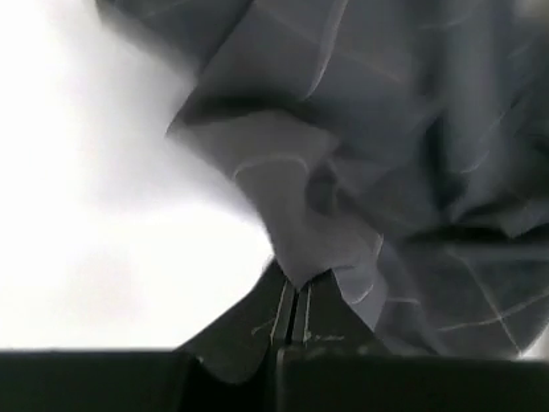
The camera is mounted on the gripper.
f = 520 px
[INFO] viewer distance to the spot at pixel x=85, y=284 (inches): 13
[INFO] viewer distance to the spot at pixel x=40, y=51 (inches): 11
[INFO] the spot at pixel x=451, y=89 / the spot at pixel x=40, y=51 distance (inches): 8
